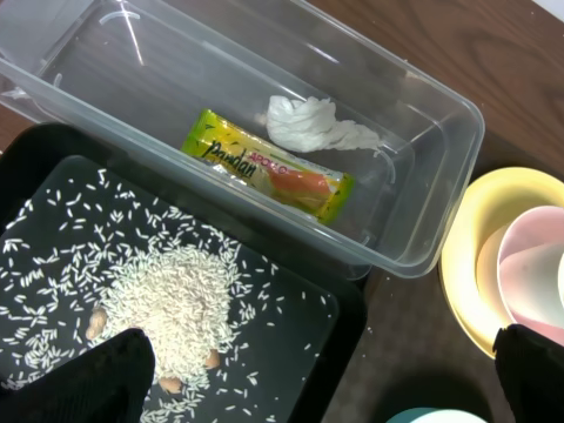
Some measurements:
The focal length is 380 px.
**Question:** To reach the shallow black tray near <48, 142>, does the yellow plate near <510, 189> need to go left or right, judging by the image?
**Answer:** Left.

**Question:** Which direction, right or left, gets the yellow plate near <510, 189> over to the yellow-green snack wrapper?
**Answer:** Left.

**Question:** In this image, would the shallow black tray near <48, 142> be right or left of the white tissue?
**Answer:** Left.

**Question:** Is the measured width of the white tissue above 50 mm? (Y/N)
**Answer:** N.

